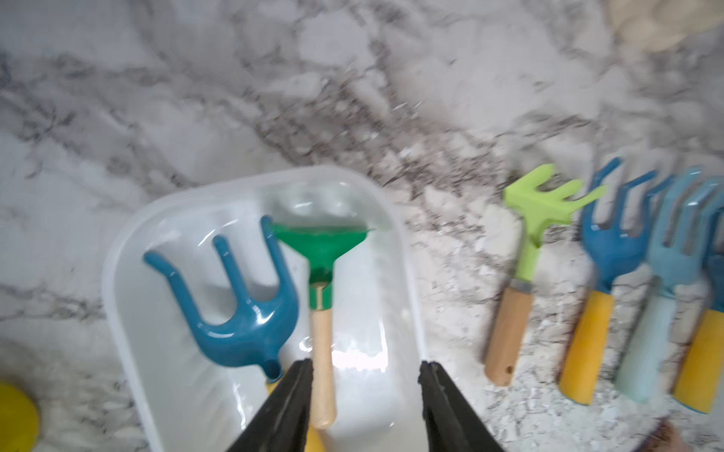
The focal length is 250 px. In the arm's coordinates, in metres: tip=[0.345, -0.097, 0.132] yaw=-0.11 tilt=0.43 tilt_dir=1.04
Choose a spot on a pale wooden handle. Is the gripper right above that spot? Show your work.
Pale wooden handle: pixel (509, 330)
Going straight down, the gripper lands at: (337, 281)
Offset right in the image: about 0.147 m
Offset up in the image: about -0.041 m
Image right, in the arm's axes = (cos(yaw), sin(yaw)) = (cos(-0.11), sin(-0.11)) = (0.994, -0.110)
Image up, in the arm's axes = (-sin(yaw), cos(yaw)) = (0.110, 0.994)
Move = offset right * image right + offset up * image up = 0.147 * (0.994, -0.110) + (-0.041) * (0.110, 0.994) = (0.142, -0.057) m
New position = tip + move = (0.345, -0.097) + (0.142, -0.057) = (0.487, -0.154) m
Length of the move = sqrt(0.142^2 + (-0.057)^2) = 0.153 m
Lined up (within 0.02 m)? 0.153 >= 0.02, so no
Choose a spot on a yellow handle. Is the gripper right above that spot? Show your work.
Yellow handle: pixel (579, 377)
Going straight down, the gripper lands at: (337, 281)
Offset right in the image: about 0.227 m
Offset up in the image: about -0.093 m
Image right, in the arm's axes = (cos(yaw), sin(yaw)) = (cos(-0.11), sin(-0.11)) = (0.994, -0.110)
Image up, in the arm's axes = (-sin(yaw), cos(yaw)) = (0.110, 0.994)
Move = offset right * image right + offset up * image up = 0.227 * (0.994, -0.110) + (-0.093) * (0.110, 0.994) = (0.215, -0.117) m
New position = tip + move = (0.345, -0.097) + (0.215, -0.117) = (0.560, -0.214) m
Length of the move = sqrt(0.215^2 + (-0.117)^2) = 0.245 m
Lined up (within 0.02 m)? 0.245 >= 0.02, so no
